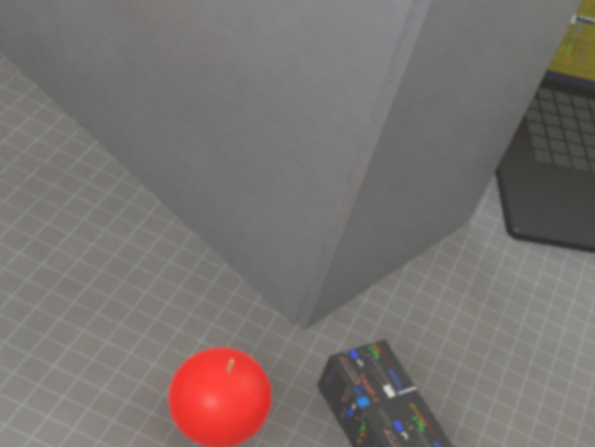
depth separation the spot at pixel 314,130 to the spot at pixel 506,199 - 23 cm
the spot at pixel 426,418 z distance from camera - 64 cm
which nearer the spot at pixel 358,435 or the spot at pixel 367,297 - the spot at pixel 358,435
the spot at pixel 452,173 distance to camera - 73 cm
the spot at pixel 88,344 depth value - 67 cm
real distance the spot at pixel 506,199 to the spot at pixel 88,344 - 37 cm
